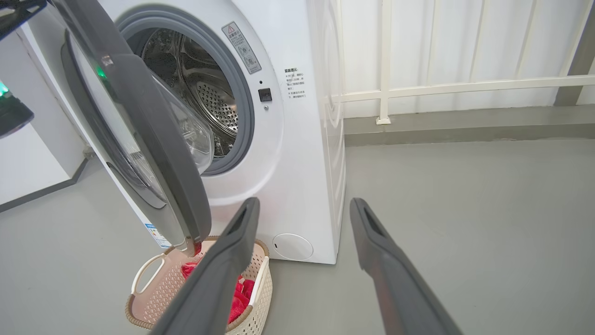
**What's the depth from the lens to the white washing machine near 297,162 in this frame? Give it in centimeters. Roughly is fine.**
It's about 43 cm away.

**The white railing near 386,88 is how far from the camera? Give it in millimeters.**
It's roughly 1052 mm from the lens.

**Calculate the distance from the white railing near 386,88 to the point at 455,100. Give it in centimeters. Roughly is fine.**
approx 41 cm

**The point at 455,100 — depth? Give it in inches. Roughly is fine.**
It's about 45 in away.

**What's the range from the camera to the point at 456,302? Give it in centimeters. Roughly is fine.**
Its depth is about 45 cm.

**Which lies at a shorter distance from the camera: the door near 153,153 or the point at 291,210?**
The door near 153,153 is nearer.

